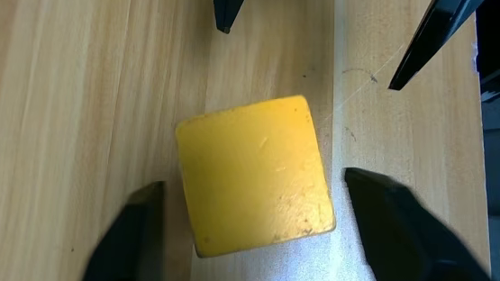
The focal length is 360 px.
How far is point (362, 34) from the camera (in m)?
0.229
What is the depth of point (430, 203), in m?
0.212
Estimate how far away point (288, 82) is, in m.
0.226
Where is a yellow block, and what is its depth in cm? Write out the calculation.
Location: (257, 189)
Endpoints: (237, 108), (268, 244)
Span in the image = √((268 − 237)² + (244 − 108)²) = 139 px
Physical span ≈ 4.4 cm
Depth = focal length × physical span ÷ span in the image = 360 × 4.4 ÷ 139 = 11.4 cm
